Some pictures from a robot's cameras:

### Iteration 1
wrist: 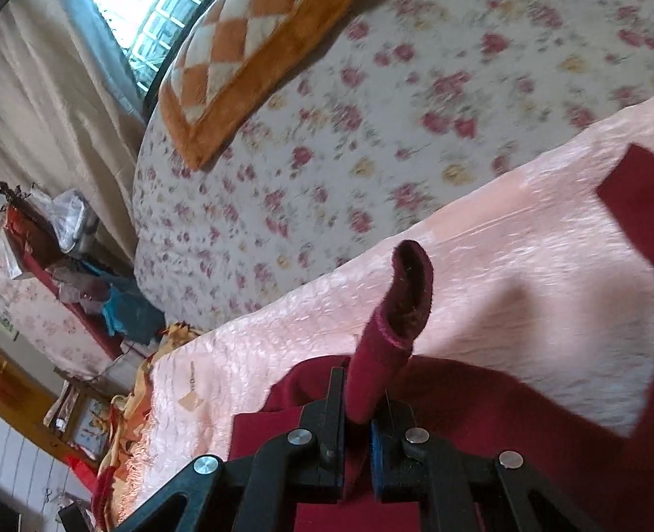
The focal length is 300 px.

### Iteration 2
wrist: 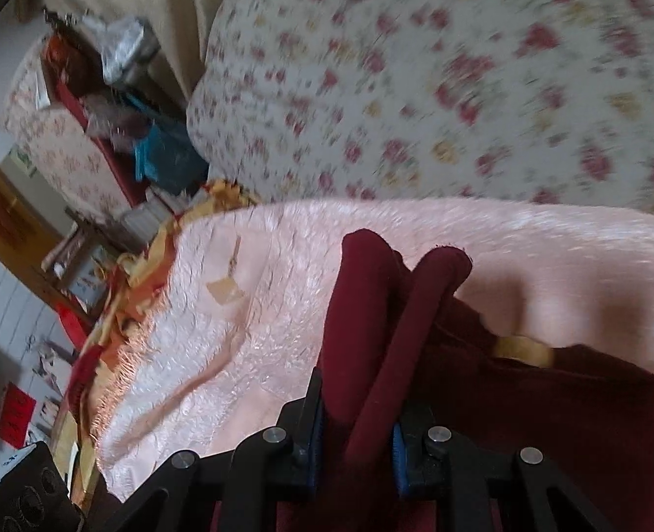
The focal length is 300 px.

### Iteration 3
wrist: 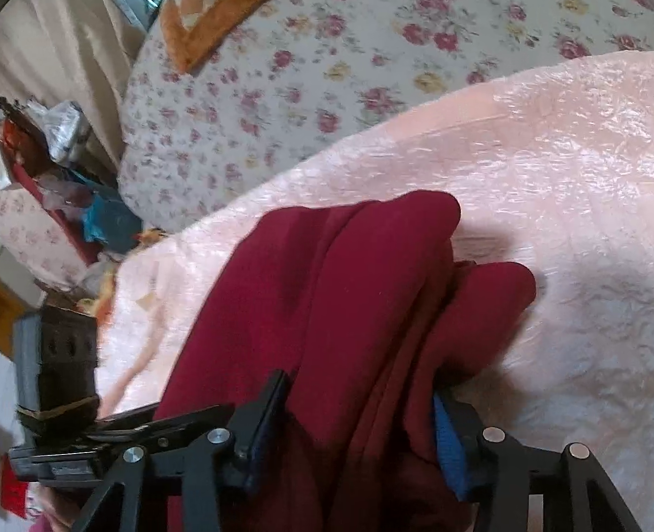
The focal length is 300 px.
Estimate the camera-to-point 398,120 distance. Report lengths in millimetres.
236 millimetres
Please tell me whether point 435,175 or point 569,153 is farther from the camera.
Point 435,175
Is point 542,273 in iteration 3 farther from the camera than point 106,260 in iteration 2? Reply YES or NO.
NO
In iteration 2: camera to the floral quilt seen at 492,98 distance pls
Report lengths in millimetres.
197 millimetres
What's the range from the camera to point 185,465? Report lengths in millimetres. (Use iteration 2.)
61 millimetres
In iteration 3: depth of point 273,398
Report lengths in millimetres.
96 millimetres
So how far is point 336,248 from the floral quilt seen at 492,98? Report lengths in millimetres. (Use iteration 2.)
238 millimetres
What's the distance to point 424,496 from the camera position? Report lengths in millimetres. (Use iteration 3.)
82 millimetres
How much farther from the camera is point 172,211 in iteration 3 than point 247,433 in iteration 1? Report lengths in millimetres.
351 millimetres
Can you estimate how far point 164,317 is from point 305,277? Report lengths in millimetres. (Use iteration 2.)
234 millimetres
